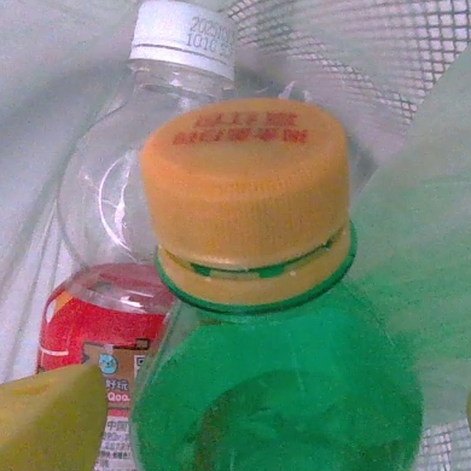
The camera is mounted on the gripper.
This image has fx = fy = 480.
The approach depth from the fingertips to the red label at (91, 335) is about 3.1 cm.
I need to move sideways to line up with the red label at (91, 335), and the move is 5.3 cm left.
